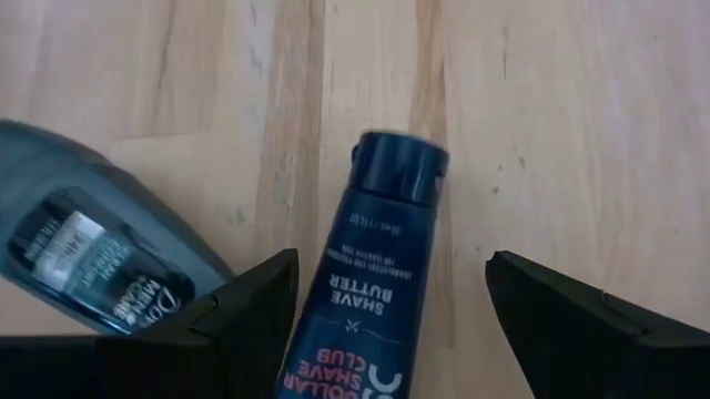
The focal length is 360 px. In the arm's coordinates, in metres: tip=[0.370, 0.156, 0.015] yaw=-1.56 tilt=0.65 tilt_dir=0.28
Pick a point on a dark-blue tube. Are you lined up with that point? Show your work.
Dark-blue tube: pixel (361, 276)
Where the gripper would land, going straight down: (392, 264)
Gap right in the picture ≈ -0.008 m
Gap up in the picture ≈ -0.004 m
Picture right, in the arm's axes = (cos(yaw), sin(yaw)) = (cos(-1.56), sin(-1.56)) = (0.011, -1.000)
Picture up, in the arm's axes = (-sin(yaw), cos(yaw)) = (1.000, 0.011)
Move = gap right · picture right + gap up · picture up = -0.008 · (0.011, -1.000) + (-0.004) · (1.000, 0.011) = (-0.004, 0.008) m
New position = tip + move = (0.370, 0.156) + (-0.004, 0.008) = (0.366, 0.164) m
Length of the move = √((-0.004)² + 0.008²) = 0.009 m
Lined up (within 0.02 m)? 0.009 < 0.02, so yes
